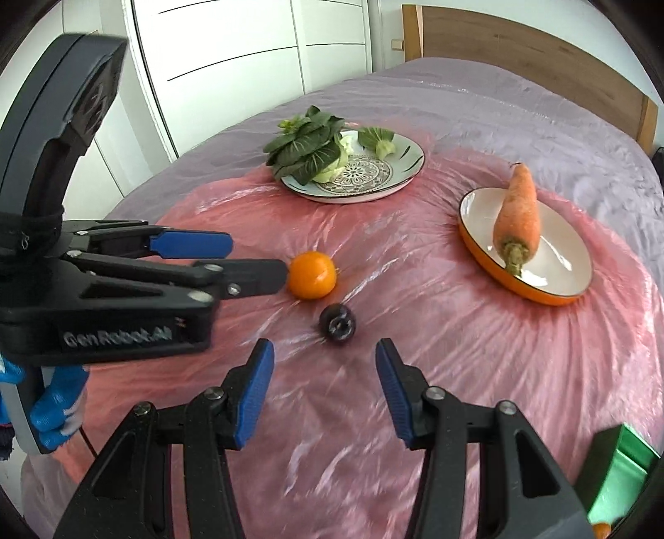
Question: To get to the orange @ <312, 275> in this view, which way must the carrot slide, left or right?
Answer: left

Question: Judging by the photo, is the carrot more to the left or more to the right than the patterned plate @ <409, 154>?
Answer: right

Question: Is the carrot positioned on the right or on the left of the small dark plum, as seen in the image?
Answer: right

